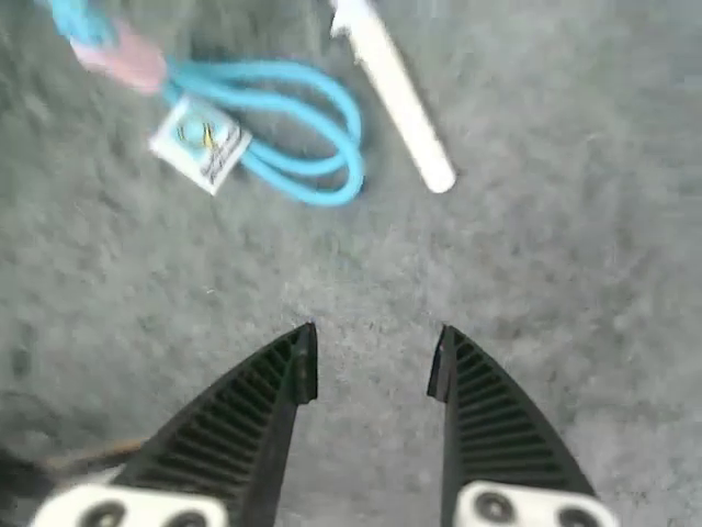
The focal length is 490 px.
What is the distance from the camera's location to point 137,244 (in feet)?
0.70

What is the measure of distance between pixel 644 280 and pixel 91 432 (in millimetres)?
269

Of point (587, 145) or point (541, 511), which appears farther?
point (587, 145)

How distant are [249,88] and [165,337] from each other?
11.6 centimetres

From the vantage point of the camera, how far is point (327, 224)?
215mm

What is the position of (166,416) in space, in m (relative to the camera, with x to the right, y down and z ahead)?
(-0.092, 0.072, 0.236)

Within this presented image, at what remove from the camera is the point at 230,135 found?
20.1cm

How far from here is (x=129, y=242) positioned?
213mm

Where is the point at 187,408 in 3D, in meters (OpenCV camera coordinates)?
(-0.034, 0.029, 0.098)

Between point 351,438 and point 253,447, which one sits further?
point 351,438

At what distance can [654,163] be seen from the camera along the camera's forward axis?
0.22 meters

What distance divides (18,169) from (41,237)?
0.03m

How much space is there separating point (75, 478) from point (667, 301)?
29.7cm

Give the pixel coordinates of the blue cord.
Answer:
[296, 132]

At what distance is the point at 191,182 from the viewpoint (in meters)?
0.21

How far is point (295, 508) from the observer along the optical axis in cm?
25.3

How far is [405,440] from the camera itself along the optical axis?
246mm
